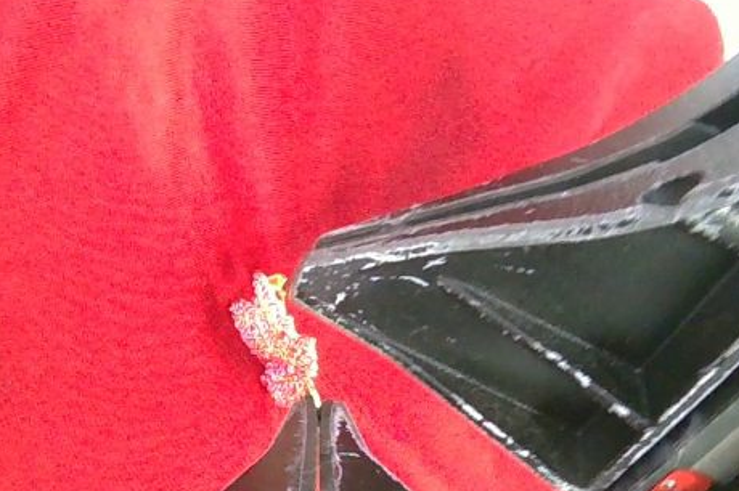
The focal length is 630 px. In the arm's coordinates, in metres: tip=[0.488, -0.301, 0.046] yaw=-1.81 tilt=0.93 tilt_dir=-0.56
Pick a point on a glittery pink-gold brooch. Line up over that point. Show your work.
Glittery pink-gold brooch: pixel (267, 329)
Where the gripper would land: (278, 403)
Gap right in the picture ≈ -0.006 m
Gap up in the picture ≈ 0.021 m
Picture right, in the arm's axes = (cos(yaw), sin(yaw)) = (cos(-1.81), sin(-1.81)) = (-0.237, -0.972)
Picture up, in the arm's axes = (-sin(yaw), cos(yaw)) = (0.972, -0.237)
Move = gap right × picture right + gap up × picture up = -0.006 × (-0.237, -0.972) + 0.021 × (0.972, -0.237) = (0.022, 0.001) m
Goal = tip + move = (0.488, -0.301) + (0.022, 0.001) = (0.510, -0.300) m
Length of the move = √(0.022² + 0.001²) = 0.022 m
Lined up before the move (within 0.02 m)? 0.022 ≥ 0.02, so no
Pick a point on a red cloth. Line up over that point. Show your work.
Red cloth: pixel (65, 145)
Where the gripper would land: (278, 403)
Gap right in the picture ≈ -0.055 m
Gap up in the picture ≈ 0.066 m
Picture right, in the arm's axes = (cos(yaw), sin(yaw)) = (cos(-1.81), sin(-1.81)) = (-0.237, -0.972)
Picture up, in the arm's axes = (-sin(yaw), cos(yaw)) = (0.972, -0.237)
Move = gap right × picture right + gap up × picture up = -0.055 × (-0.237, -0.972) + 0.066 × (0.972, -0.237) = (0.077, 0.038) m
Goal = tip + move = (0.488, -0.301) + (0.077, 0.038) = (0.565, -0.263) m
Length of the move = √(0.077² + 0.038²) = 0.086 m
Lined up before the move (within 0.02 m)? 0.086 ≥ 0.02, so no
